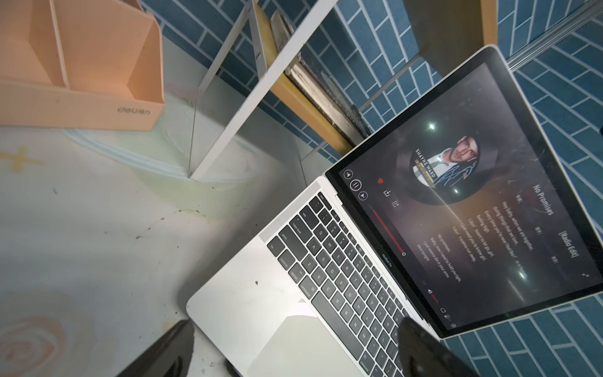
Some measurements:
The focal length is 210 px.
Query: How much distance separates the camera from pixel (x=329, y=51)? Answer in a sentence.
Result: That's 51.6 centimetres.
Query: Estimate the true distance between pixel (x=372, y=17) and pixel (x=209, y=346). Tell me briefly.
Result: Around 64.2 centimetres, point to point.
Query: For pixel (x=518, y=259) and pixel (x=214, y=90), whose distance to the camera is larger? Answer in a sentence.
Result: Pixel (x=214, y=90) is the more distant one.
